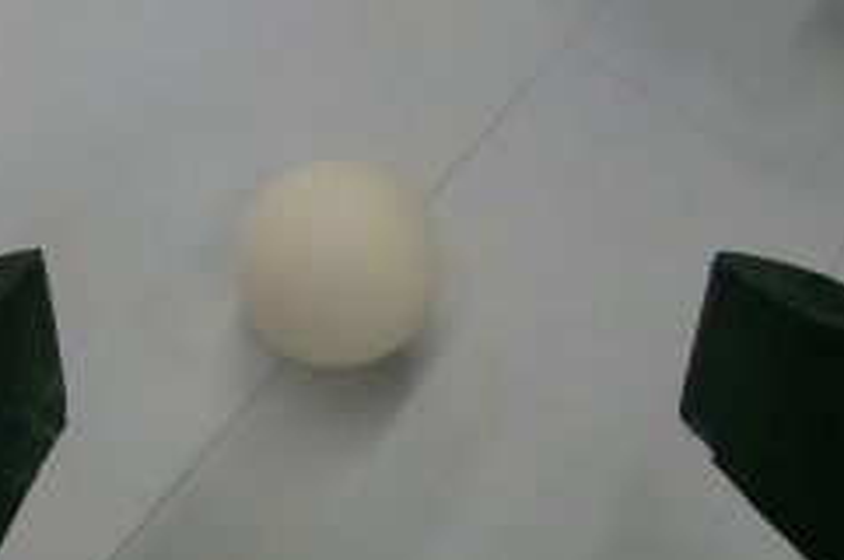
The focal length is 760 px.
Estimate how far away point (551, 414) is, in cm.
16.3
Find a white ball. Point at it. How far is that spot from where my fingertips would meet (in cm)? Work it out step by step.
Where the fingertips would meet: pixel (358, 324), depth ≈ 10.8 cm
White ball: pixel (337, 250), depth ≈ 13.2 cm
Forward = object depth − fingertip depth = 13.2 − 10.8 = 2.4 cm
Right of the fingertips ≈ -0.2 cm
Down from the fingertips ≈ -1.4 cm
Total distance = √(forward² + right² + down²) = √(2.4² + (-0.2)² + (-1.4)²) = 2.8 cm
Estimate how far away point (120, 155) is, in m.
0.180
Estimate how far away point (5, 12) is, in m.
0.197
